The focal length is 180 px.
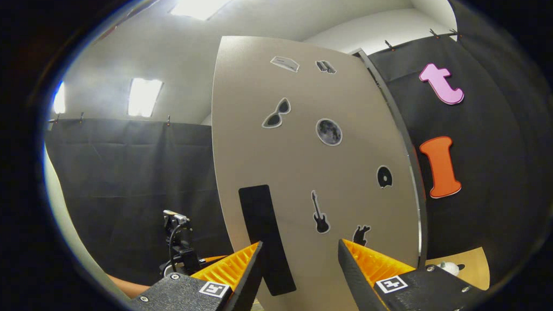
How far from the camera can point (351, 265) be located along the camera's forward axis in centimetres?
8.8

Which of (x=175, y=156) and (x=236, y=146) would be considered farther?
(x=175, y=156)

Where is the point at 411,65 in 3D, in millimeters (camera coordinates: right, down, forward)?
(703, -582, 591)

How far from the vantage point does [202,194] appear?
3.400 ft

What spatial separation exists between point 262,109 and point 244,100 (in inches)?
1.00

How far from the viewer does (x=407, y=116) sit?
620 mm

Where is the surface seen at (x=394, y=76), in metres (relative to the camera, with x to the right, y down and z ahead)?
(0.609, -0.499, 0.672)

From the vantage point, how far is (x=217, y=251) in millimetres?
946

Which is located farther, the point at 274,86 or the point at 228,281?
the point at 274,86

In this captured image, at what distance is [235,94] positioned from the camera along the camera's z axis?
0.196 metres

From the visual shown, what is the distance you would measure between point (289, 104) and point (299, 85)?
0.047 metres

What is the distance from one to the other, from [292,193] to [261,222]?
0.050m

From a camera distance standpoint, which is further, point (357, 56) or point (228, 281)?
point (357, 56)

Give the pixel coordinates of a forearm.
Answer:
(129, 289)

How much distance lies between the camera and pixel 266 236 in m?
0.157

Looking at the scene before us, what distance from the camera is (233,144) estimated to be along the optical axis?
0.177 metres

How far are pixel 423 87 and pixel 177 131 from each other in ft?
4.989

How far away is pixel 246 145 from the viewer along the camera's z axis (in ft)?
0.596
